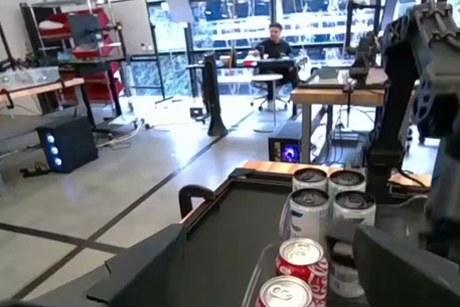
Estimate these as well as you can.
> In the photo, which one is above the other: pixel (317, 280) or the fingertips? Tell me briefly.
The fingertips appear above pixel (317, 280) in the photo.
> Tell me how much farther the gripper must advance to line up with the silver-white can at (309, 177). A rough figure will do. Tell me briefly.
The silver-white can at (309, 177): 409 mm.
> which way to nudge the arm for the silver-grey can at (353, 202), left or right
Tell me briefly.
Easy: right.
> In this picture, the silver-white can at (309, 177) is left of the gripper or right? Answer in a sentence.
The answer is right.
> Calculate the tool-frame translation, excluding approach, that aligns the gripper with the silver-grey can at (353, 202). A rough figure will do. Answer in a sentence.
You'd move 143 mm right and 121 mm down.
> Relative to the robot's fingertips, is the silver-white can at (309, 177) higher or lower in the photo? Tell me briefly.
In the photo, the silver-white can at (309, 177) appears higher than the robot's fingertips.
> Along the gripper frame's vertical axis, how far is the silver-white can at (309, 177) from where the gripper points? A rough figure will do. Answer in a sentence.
The gripper should go 116 mm down.
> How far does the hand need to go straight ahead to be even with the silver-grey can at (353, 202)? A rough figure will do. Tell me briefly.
About 317 mm.
